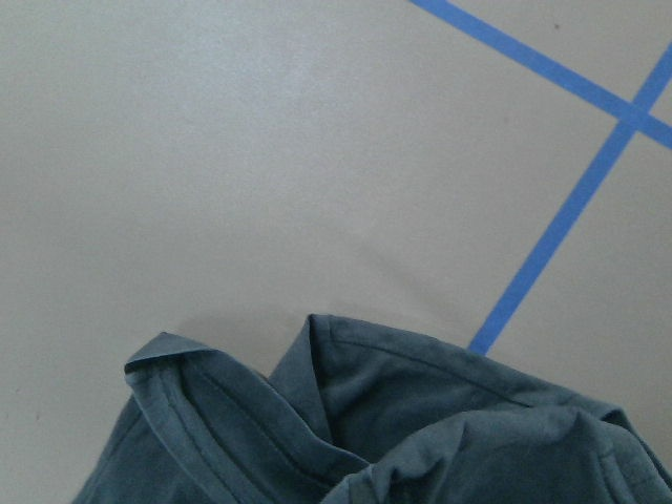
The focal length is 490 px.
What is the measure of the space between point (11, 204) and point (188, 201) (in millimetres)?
118

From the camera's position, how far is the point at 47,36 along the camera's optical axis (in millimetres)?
306

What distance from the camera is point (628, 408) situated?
24.0cm

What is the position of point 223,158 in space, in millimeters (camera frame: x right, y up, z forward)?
(-67, 54, 283)

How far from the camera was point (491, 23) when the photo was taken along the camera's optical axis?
264 mm

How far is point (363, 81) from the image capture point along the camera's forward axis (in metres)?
0.274

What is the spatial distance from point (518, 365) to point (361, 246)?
0.102 metres

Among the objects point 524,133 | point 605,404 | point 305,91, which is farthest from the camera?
point 305,91

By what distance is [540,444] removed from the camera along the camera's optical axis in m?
0.212

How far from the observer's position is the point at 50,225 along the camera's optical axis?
0.296m

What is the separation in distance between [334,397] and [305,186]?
116 millimetres

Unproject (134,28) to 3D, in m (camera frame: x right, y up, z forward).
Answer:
(-0.124, 0.136, 0.298)

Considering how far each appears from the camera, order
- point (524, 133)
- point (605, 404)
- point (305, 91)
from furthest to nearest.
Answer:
1. point (305, 91)
2. point (524, 133)
3. point (605, 404)

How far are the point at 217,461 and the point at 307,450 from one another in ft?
0.162

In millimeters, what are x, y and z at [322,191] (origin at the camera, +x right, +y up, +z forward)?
(-8, 33, 273)

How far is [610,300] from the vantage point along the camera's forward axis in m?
0.245

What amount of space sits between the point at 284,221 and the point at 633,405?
203mm

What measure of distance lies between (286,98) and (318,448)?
19.4 cm

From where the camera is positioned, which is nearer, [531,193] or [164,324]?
[531,193]

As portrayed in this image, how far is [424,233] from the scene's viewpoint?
262mm

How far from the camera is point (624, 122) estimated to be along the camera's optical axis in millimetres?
250

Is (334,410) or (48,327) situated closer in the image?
(334,410)
